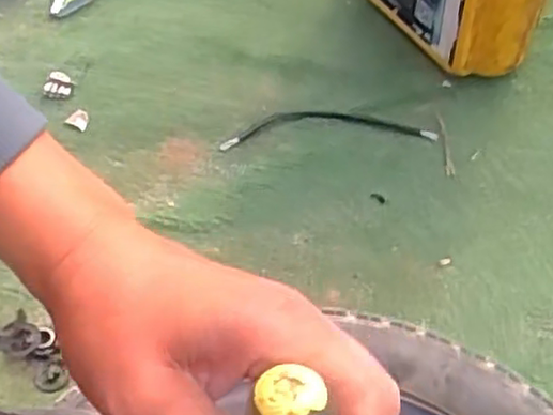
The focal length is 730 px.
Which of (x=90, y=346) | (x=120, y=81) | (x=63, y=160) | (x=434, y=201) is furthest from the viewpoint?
(x=120, y=81)

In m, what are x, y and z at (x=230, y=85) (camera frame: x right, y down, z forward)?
(-0.047, -0.126, 0.751)

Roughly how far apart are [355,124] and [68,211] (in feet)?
1.54

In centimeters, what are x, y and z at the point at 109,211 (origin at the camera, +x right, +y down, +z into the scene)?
(-7.0, 0.2, 30.6)

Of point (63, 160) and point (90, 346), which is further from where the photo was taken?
point (63, 160)

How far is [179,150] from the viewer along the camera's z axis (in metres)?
0.71

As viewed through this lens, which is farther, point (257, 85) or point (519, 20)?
point (257, 85)

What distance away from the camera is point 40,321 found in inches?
23.75

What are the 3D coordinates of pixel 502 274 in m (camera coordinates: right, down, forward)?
(0.194, 0.058, 0.630)

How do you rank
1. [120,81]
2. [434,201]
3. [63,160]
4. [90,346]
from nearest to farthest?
1. [90,346]
2. [63,160]
3. [434,201]
4. [120,81]

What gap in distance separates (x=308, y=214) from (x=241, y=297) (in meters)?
0.39

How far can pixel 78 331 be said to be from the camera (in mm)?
277

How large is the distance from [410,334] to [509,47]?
0.35 metres

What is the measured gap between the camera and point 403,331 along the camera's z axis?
50.3 centimetres

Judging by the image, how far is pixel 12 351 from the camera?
58.0 centimetres

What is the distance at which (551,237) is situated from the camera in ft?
2.13

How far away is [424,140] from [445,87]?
0.07 meters

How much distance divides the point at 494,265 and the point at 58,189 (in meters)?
0.44

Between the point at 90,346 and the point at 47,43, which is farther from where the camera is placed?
the point at 47,43

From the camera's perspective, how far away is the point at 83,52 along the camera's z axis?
0.77 metres

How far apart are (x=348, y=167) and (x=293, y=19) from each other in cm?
21.0

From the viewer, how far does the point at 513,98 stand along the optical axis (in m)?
0.75

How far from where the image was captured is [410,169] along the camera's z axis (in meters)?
0.69
